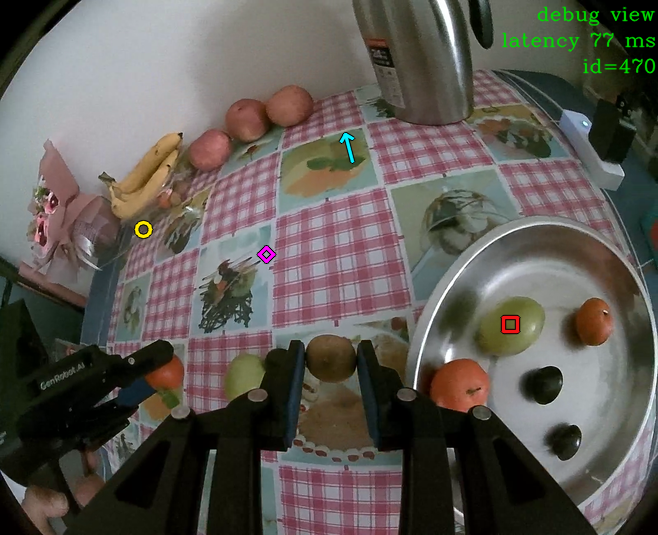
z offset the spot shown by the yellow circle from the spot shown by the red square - 0.296m
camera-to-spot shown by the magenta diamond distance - 0.260m
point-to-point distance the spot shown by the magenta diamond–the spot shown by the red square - 0.230m
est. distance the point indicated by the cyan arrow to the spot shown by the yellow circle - 0.442m
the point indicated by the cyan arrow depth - 0.288m
